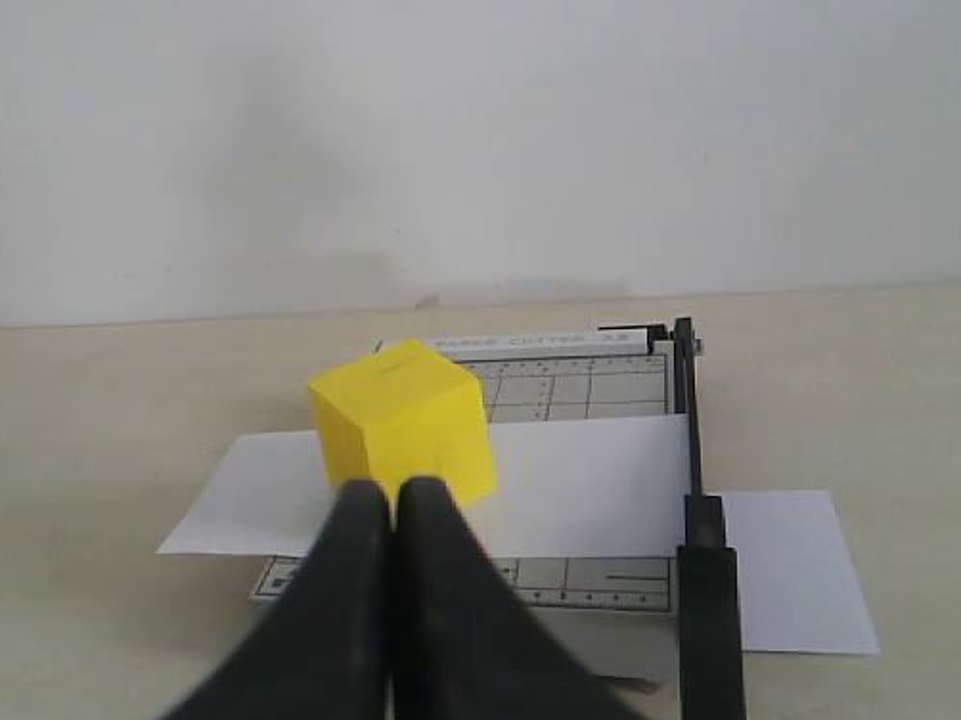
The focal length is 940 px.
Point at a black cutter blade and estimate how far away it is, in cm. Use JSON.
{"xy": [701, 602], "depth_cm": 32.1}
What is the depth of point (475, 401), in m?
0.426
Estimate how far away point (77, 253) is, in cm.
80.9
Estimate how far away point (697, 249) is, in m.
0.680
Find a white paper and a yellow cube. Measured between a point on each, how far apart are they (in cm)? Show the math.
White paper: at (592, 487), depth ≈ 44.1 cm
Yellow cube: at (401, 422), depth ≈ 40.8 cm
Difference in the image plane ≈ 9.6 cm
Depth difference = 44.1 - 40.8 = 3.3 cm
Total distance = sqrt(difference in the image plane^2 + depth difference^2) = sqrt(9.6^2 + 3.3^2) = 10.2 cm
